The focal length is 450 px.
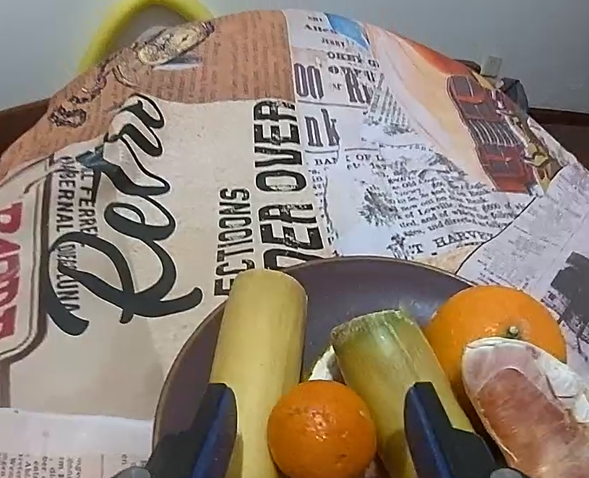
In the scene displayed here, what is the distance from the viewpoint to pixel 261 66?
1.494ft

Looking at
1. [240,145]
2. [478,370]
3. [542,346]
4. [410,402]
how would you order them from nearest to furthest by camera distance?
[410,402]
[478,370]
[542,346]
[240,145]

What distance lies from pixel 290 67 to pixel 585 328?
38.5cm

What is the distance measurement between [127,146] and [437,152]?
0.903 feet

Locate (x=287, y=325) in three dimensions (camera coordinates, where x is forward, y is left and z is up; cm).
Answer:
(17.7, 0.3, -3.5)

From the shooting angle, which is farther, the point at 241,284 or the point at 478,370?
the point at 241,284

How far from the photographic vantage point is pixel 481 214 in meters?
0.320

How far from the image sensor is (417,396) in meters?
0.102

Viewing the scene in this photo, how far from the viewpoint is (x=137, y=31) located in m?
1.171

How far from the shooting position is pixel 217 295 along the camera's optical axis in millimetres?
236

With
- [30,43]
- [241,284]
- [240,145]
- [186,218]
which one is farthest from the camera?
[30,43]

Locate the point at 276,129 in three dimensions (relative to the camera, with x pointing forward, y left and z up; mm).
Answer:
(403, 17, 101)

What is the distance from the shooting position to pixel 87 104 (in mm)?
467

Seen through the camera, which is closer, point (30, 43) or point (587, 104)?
point (30, 43)

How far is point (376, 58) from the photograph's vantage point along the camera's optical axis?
517 millimetres

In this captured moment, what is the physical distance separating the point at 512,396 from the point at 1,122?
0.841 m

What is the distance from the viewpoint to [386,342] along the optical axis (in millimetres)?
150

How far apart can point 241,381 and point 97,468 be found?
7.4 centimetres

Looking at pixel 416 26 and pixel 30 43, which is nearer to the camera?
pixel 30 43

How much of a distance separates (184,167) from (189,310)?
17.1 centimetres

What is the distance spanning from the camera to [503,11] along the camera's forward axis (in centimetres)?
142.4

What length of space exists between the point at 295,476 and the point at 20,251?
0.230 metres

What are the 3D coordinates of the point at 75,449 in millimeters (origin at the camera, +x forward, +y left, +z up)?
(154, 93, -84)
